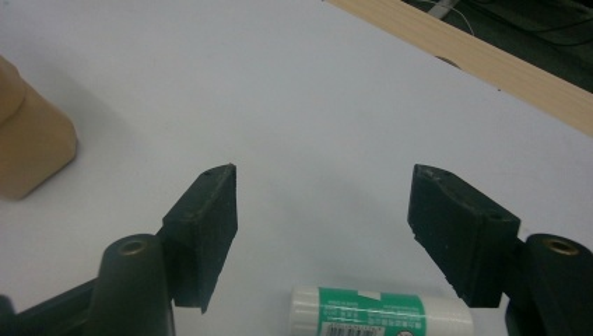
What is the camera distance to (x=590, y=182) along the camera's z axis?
0.772 ft

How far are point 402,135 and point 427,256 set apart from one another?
97mm

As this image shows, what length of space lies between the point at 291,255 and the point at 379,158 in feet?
0.329

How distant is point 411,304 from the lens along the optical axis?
16.1 cm

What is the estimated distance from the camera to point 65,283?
17.7 cm

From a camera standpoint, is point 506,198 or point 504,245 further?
point 506,198

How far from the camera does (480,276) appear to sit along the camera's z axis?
6.7 centimetres

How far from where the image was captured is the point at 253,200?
210mm

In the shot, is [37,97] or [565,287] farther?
[37,97]

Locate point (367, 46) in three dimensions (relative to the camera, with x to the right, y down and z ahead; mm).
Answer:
(70, -118, 298)

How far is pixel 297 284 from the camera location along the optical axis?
7.28 inches

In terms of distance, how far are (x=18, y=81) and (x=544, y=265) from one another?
238mm

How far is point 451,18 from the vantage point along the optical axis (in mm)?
1403

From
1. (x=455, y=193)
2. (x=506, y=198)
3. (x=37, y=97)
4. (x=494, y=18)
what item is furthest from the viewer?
(x=494, y=18)

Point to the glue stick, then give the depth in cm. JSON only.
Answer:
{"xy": [381, 314], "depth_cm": 15.6}

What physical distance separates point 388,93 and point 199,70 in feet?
0.550

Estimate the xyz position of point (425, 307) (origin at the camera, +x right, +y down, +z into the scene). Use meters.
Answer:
(0.069, 0.074, 0.160)

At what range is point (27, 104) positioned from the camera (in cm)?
17.0
